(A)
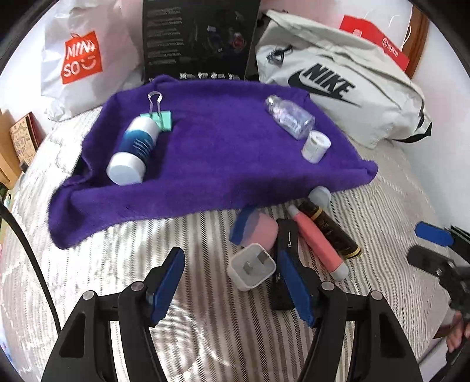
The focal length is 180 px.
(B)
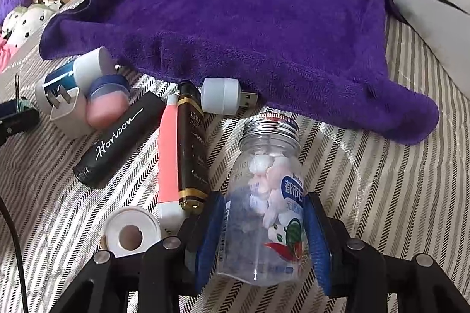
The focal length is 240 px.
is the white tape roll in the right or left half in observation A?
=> right
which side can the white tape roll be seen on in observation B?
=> left
